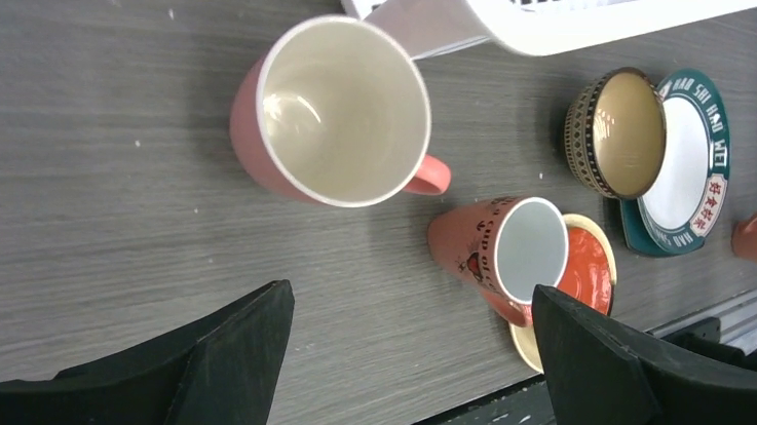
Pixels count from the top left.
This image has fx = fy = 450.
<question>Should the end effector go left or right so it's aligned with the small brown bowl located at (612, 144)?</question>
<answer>Right.</answer>
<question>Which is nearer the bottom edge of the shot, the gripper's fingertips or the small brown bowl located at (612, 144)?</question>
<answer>The gripper's fingertips.</answer>
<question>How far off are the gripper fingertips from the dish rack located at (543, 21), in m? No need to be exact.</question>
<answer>0.13 m.</answer>
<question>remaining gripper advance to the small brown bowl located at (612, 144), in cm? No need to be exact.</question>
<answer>24 cm.</answer>
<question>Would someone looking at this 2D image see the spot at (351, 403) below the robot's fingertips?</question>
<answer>Yes.</answer>
